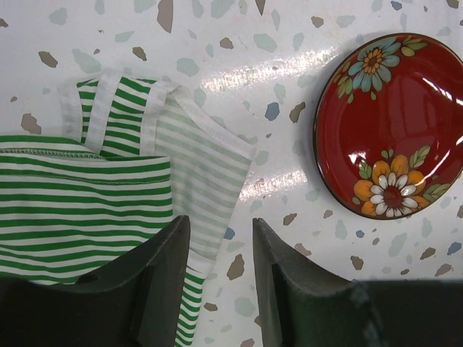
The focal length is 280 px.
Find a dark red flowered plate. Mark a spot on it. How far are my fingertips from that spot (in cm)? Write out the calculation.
Where the fingertips would meet: pixel (220, 222), depth ≈ 14.8 cm
Dark red flowered plate: pixel (388, 126), depth ≈ 25.3 cm
Forward = object depth - fingertip depth = 25.3 - 14.8 = 10.5 cm
Right of the fingertips ≈ 14.6 cm
Down from the fingertips ≈ -6.9 cm
Straight-line distance = sqrt(forward^2 + right^2 + down^2) = sqrt(10.5^2 + 14.6^2 + (-6.9)^2) = 19.3 cm
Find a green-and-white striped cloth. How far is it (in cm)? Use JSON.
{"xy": [77, 209], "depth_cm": 21.2}
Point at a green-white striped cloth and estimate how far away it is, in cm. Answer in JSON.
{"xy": [211, 160], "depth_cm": 22.5}
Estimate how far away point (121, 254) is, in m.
0.229
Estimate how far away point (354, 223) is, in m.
0.275
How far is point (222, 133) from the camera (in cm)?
22.1
